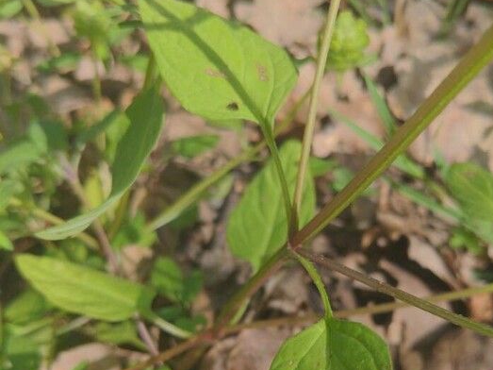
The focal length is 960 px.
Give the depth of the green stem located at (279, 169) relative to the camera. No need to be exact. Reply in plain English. The camera is separated from the green stem located at (279, 169) by 0.21 meters.
